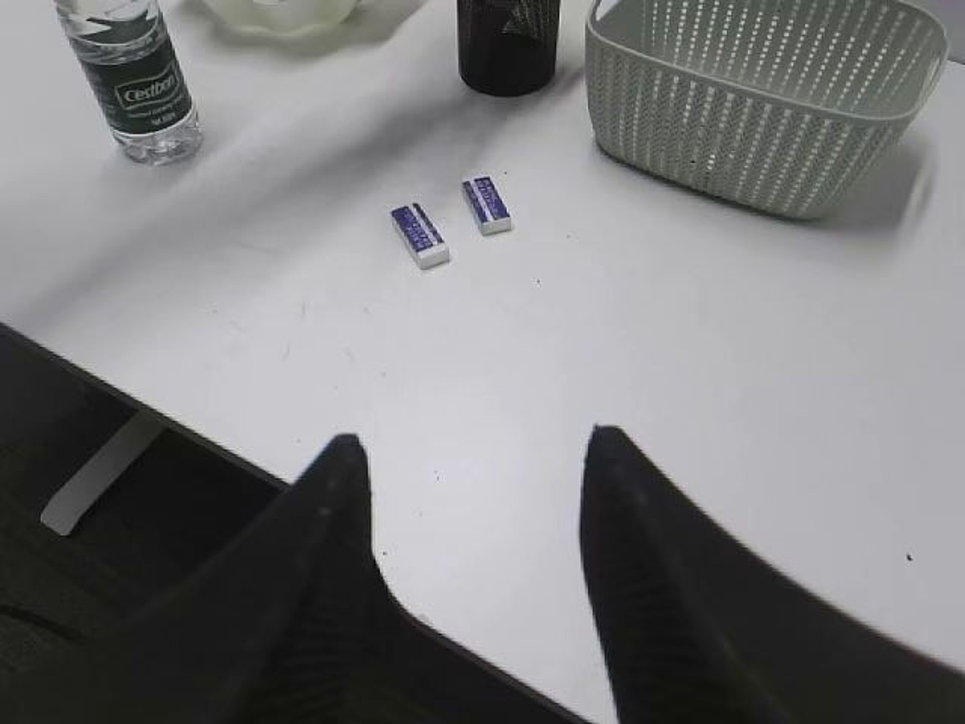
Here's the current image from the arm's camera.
the eraser at column 424, row 242 left/right of gripper: left
lateral and vertical TCP move to the basket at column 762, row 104: right: 167 mm and up: 17 mm
sensor-to-eraser at column 424, row 242 distance: 457 mm
